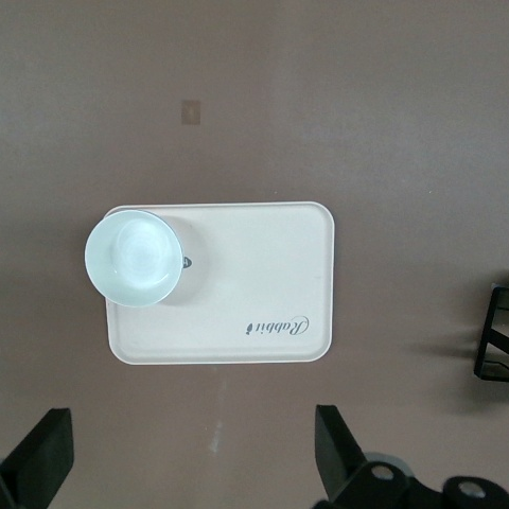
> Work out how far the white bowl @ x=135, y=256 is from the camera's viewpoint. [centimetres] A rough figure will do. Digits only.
54
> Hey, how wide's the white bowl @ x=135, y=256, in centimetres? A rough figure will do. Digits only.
12
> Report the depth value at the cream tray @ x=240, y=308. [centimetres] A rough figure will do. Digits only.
57
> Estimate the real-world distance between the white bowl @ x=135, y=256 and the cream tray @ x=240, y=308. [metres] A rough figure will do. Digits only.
0.16
